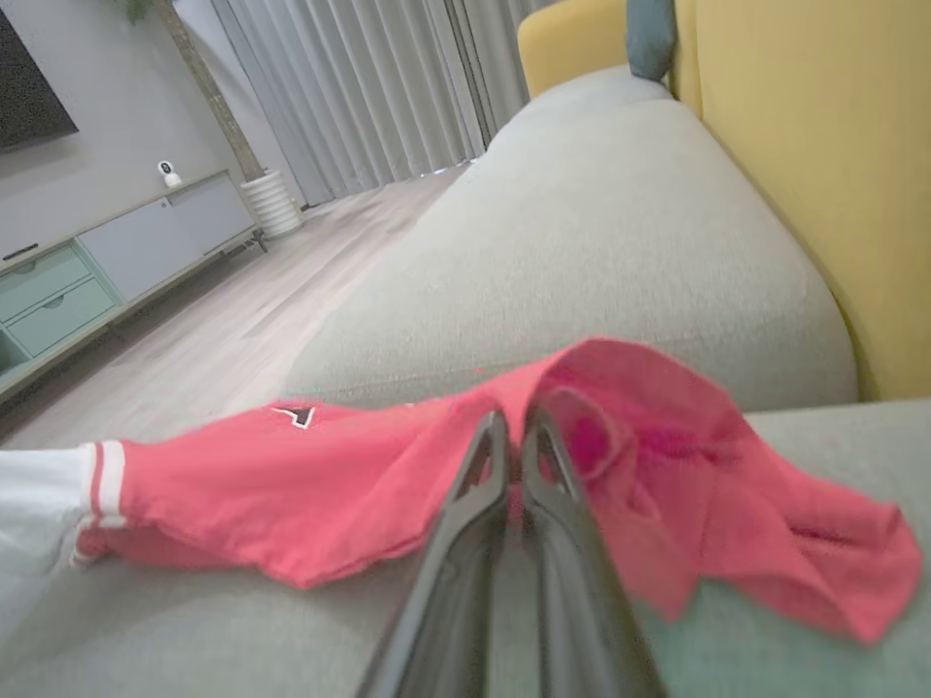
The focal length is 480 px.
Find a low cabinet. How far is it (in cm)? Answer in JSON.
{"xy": [34, 291], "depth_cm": 174.0}
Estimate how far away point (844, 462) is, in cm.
19.7
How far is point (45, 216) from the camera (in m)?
2.042
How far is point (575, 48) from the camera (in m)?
2.148
